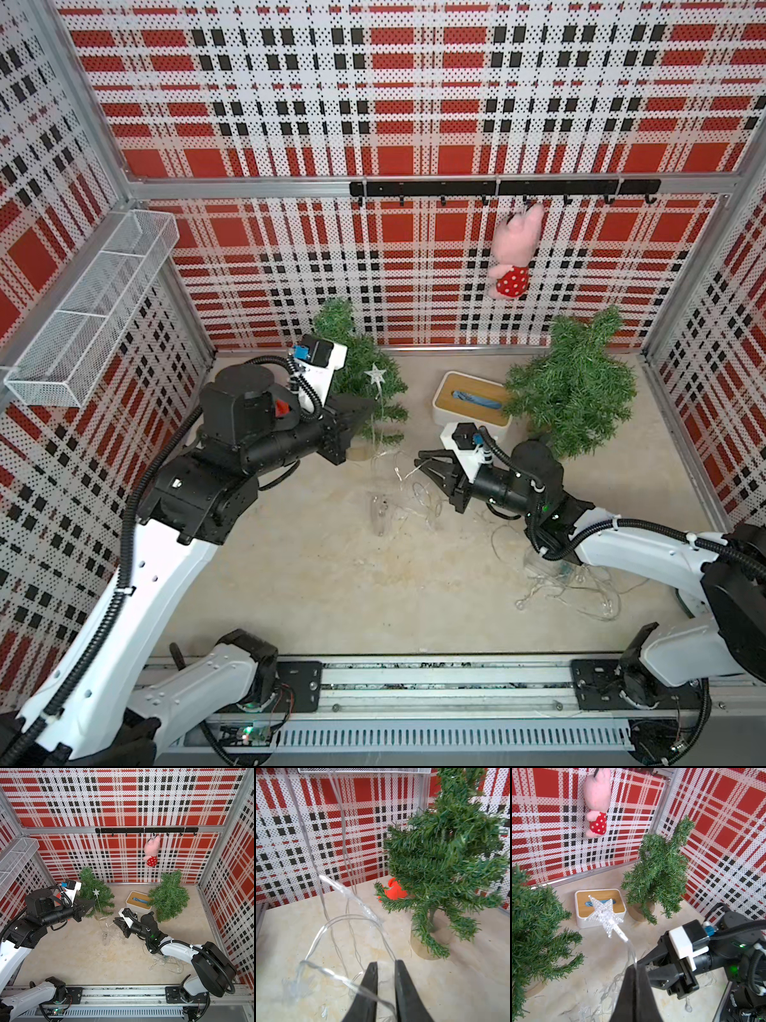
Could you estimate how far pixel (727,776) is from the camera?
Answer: Around 58.1 cm.
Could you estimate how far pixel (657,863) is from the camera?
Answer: Around 45.3 cm.
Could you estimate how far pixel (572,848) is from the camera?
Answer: Around 61.8 cm.
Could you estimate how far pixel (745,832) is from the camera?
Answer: Around 60.0 cm.
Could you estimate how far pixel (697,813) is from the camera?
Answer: Around 69.6 cm.
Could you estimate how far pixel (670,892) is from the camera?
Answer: Around 46.6 cm.
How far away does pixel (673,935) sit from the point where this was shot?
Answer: It's about 20.7 cm away.
